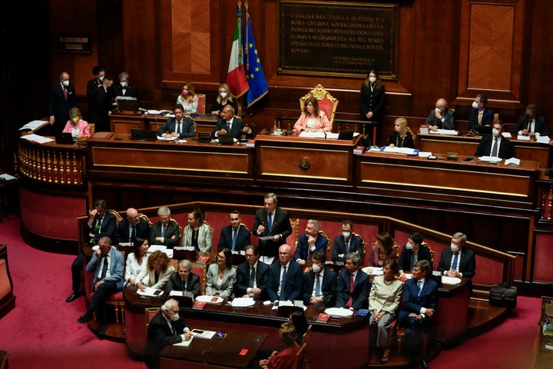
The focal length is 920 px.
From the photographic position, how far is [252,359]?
7.97m

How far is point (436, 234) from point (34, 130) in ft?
19.1

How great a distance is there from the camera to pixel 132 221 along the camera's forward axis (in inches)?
418

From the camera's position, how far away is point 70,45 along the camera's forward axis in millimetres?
15531

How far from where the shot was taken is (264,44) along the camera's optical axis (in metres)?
14.0

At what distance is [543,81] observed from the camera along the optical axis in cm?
1280

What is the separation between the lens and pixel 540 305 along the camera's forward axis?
10242 mm

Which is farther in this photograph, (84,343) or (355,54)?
(355,54)

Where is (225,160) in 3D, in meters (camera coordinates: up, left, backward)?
(0.30, 0.64, -11.52)

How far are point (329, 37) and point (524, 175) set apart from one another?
14.7 ft

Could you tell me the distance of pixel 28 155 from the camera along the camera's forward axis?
1222cm

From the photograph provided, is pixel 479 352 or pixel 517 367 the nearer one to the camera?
pixel 517 367

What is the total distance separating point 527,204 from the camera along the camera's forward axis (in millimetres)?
10391

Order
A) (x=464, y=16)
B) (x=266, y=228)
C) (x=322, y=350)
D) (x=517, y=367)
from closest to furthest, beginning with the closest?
1. (x=517, y=367)
2. (x=322, y=350)
3. (x=266, y=228)
4. (x=464, y=16)

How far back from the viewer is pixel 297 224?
11.1 m

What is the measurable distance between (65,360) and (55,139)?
3593mm

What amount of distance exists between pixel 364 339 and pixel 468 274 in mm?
1609

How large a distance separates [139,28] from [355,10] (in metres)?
3.37

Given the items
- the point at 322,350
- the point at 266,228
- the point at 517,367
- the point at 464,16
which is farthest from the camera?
the point at 464,16

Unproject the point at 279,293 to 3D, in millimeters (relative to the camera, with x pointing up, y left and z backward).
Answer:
(-1113, -35, -9469)

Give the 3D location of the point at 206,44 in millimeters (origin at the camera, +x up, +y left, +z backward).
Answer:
(2141, 1062, -14125)

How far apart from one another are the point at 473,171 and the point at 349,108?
346 cm
